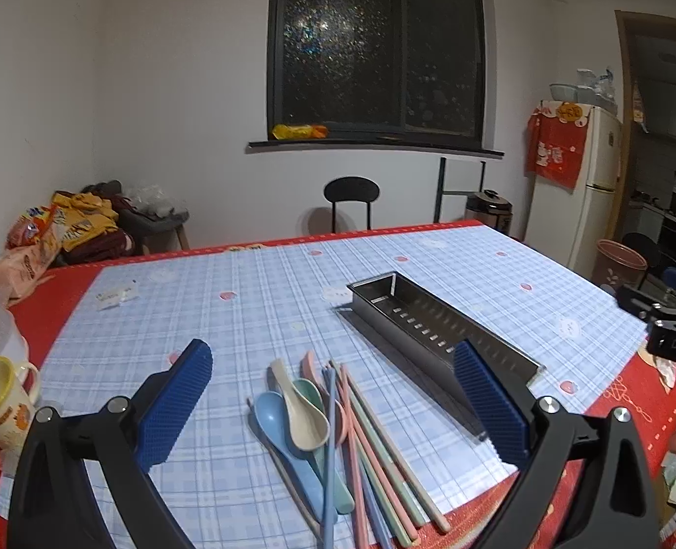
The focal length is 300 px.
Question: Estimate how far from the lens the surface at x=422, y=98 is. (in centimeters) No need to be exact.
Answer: 152 cm

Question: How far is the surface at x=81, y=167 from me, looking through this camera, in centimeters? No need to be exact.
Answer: 85 cm

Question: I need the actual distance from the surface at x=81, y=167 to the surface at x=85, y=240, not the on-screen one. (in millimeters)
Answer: 540 mm

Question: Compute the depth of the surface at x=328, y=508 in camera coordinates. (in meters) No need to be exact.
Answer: 0.18 m

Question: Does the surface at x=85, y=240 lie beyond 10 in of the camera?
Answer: yep

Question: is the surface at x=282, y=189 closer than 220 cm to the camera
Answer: yep

